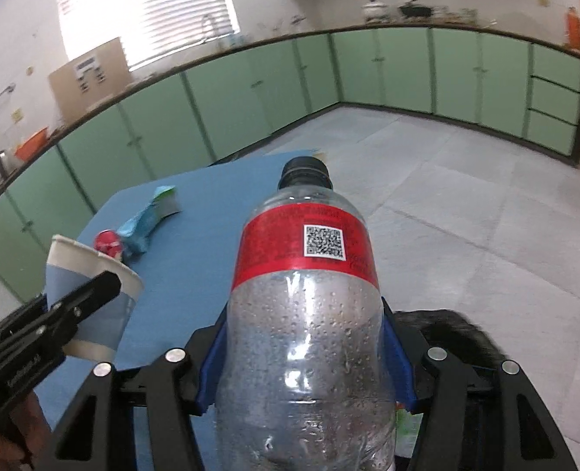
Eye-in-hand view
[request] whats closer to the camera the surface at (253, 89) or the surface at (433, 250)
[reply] the surface at (433, 250)
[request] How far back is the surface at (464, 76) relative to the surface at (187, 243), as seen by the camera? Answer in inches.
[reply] 36.3 inches
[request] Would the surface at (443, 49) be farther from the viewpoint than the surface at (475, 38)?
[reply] yep
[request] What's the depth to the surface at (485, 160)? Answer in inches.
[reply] 46.2 inches
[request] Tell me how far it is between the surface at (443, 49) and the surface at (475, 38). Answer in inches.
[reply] 10.5 inches
